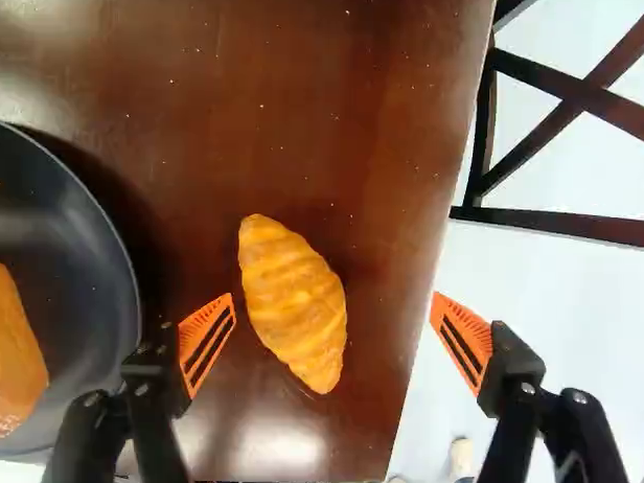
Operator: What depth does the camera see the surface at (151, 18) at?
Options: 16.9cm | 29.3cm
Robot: 16.9cm
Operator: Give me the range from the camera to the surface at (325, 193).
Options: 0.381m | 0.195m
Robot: 0.195m
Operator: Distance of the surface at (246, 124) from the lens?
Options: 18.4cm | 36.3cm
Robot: 18.4cm
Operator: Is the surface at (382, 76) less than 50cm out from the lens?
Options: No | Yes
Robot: Yes
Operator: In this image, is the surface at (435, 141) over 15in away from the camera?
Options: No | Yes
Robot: No
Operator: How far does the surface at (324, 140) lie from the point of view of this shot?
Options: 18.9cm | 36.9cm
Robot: 18.9cm
